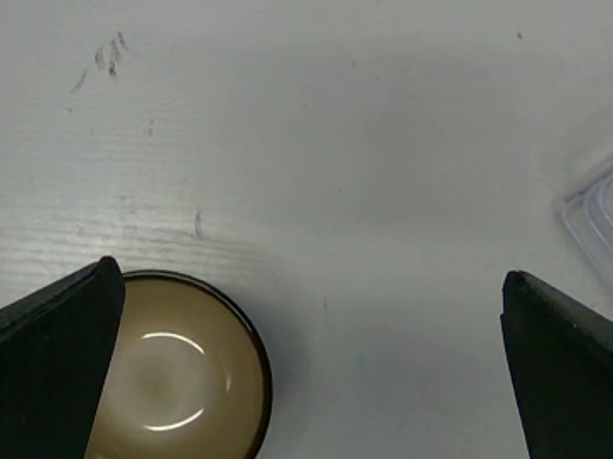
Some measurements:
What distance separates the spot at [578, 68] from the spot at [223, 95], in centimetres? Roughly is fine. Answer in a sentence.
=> The distance of the spot at [578, 68] from the spot at [223, 95] is about 22 cm.
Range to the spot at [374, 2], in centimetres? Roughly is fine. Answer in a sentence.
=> Seen from the camera, the spot at [374, 2] lies at a depth of 39 cm.
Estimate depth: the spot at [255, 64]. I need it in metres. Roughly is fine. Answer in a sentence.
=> In this image, the depth of the spot at [255, 64] is roughly 0.38 m.
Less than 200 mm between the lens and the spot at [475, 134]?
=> no
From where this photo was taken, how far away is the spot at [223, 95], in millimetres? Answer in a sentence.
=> The camera is separated from the spot at [223, 95] by 378 mm.
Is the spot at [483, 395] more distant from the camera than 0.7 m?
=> no
